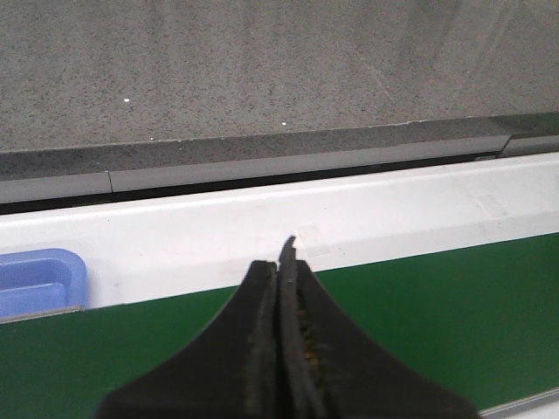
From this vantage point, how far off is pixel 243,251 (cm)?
Its depth is about 50.3 centimetres.
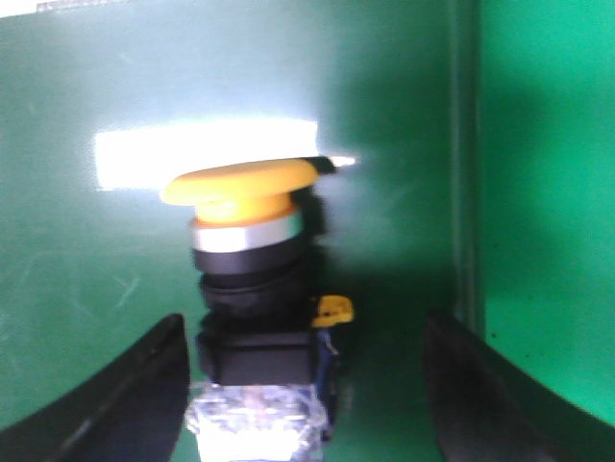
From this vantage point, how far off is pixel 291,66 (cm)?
Its depth is about 13.6 centimetres.
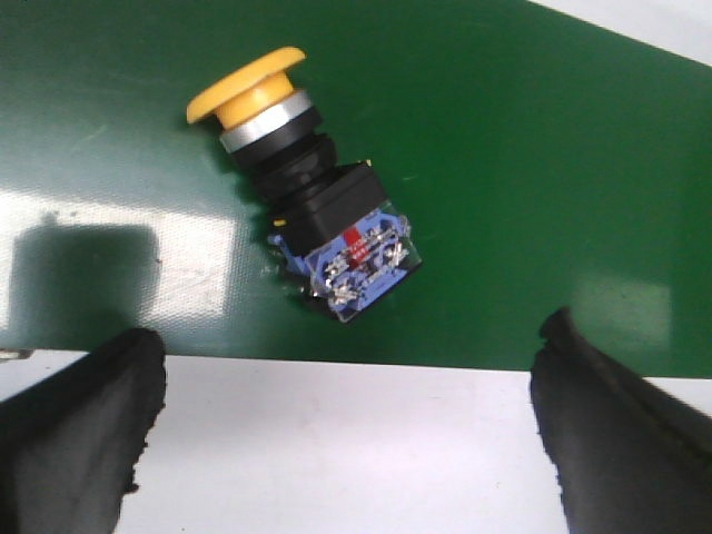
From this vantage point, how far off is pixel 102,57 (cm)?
Its depth is about 16.2 centimetres.
